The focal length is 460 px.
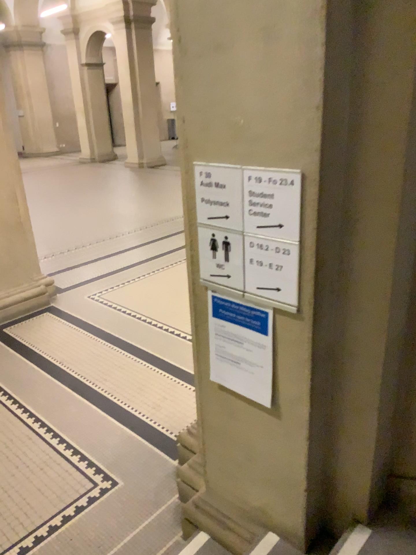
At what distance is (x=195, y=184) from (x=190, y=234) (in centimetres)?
24

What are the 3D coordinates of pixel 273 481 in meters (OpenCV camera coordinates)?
(0.26, 0.83, 1.81)

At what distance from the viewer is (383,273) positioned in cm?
140

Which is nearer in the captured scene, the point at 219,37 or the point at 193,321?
the point at 219,37

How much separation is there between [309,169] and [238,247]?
377 millimetres

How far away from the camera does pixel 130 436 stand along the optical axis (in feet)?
9.73

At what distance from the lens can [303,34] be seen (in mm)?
1197

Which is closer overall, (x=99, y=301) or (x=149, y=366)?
(x=149, y=366)

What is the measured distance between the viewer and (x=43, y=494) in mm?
2551

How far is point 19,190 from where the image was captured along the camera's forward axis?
460cm

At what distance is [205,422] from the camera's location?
2.01 metres

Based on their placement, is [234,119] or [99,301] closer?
[234,119]

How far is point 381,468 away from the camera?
1.77 m

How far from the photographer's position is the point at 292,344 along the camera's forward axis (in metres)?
1.54

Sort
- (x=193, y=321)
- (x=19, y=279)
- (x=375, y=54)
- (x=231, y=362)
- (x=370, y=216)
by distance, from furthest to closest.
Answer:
(x=19, y=279)
(x=193, y=321)
(x=231, y=362)
(x=370, y=216)
(x=375, y=54)

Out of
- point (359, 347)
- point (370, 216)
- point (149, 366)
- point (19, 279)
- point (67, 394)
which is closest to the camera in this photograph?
point (370, 216)

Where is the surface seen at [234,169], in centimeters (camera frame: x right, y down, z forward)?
(9, -33, 147)

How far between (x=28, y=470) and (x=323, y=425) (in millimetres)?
1920

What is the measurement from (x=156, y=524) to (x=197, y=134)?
1929 millimetres

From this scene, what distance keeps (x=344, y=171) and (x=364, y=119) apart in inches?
6.1

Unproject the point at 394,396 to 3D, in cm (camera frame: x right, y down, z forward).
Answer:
(69, 46, 169)

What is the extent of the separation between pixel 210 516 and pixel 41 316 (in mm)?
3130

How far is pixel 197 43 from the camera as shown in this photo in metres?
1.43
